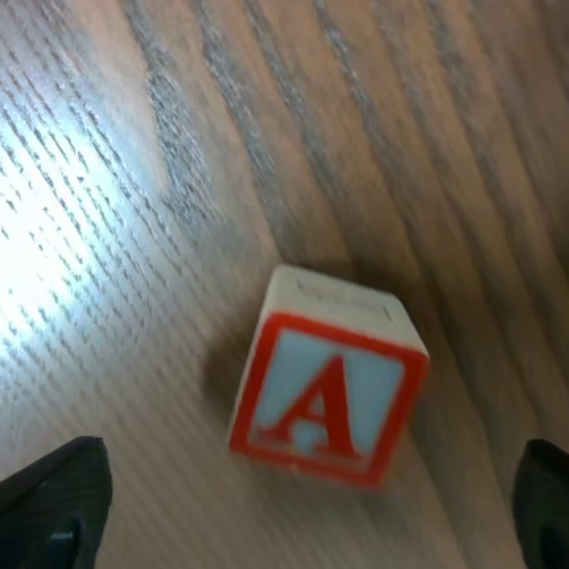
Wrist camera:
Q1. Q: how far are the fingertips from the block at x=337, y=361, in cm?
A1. Around 2.2 centimeters, I'd say.

